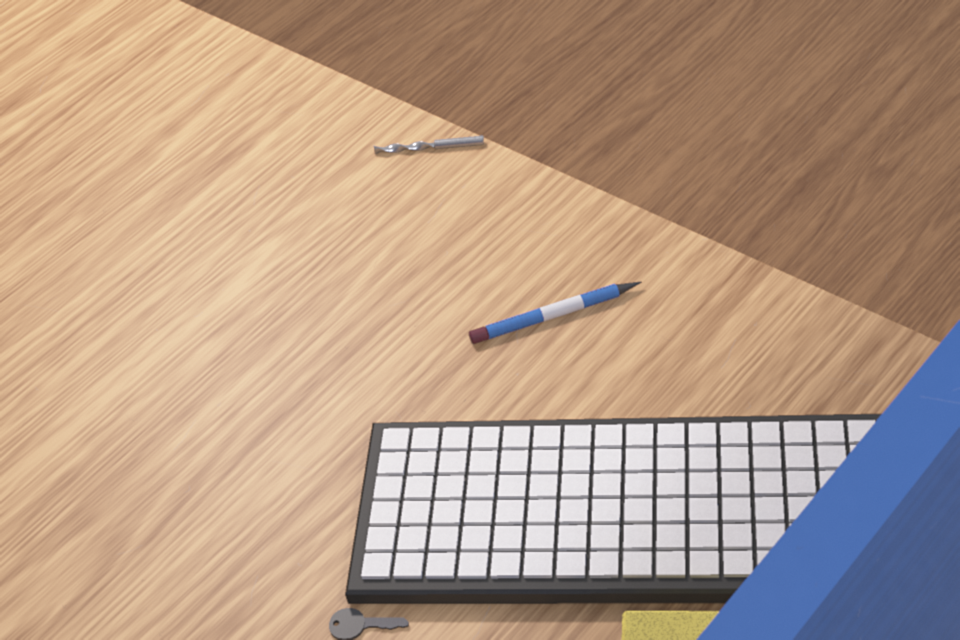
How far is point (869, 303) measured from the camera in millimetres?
2182

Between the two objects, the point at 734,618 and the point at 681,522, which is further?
the point at 681,522

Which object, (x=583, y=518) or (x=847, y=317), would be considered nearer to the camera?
(x=583, y=518)

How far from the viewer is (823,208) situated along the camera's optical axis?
2314 mm

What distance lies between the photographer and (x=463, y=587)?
96.5 cm

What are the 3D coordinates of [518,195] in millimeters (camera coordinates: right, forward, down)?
(28, 1212, -90)

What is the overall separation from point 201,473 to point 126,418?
7.7 cm

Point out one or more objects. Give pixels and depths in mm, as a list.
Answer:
- pen (549, 312): 1116 mm
- keyboard (584, 506): 991 mm

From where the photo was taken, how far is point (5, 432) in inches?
43.82

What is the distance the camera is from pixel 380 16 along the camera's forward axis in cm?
275.2

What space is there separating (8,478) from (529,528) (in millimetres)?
349

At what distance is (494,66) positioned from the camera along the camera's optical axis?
8.606 ft

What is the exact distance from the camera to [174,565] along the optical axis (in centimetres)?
102.0

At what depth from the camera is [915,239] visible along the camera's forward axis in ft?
7.386

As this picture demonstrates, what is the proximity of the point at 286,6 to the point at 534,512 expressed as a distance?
1.954 metres

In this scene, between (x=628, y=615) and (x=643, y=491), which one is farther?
(x=643, y=491)

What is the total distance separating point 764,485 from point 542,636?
15.9 centimetres

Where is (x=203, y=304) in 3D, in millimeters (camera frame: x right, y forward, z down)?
(-194, 1174, -11)
